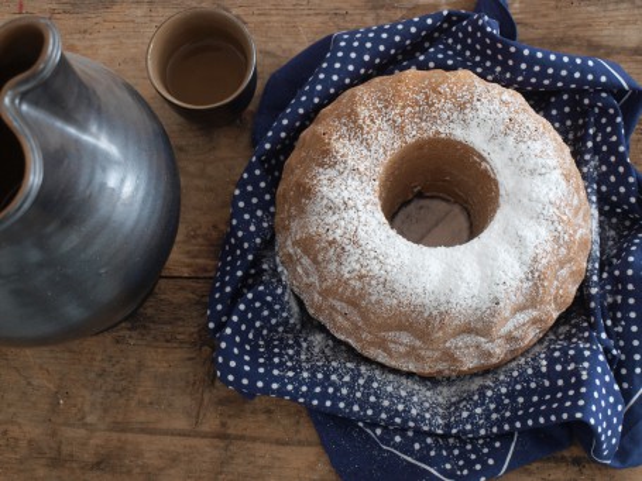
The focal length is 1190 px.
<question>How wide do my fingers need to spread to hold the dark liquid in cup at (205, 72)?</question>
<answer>Just about 6.4 cm.</answer>
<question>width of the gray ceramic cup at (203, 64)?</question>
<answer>Looks like 8.3 cm.</answer>
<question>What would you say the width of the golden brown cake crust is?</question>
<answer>Close to 22.2 cm.</answer>
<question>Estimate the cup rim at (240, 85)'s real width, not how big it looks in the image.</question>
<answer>It's about 8.4 cm across.</answer>
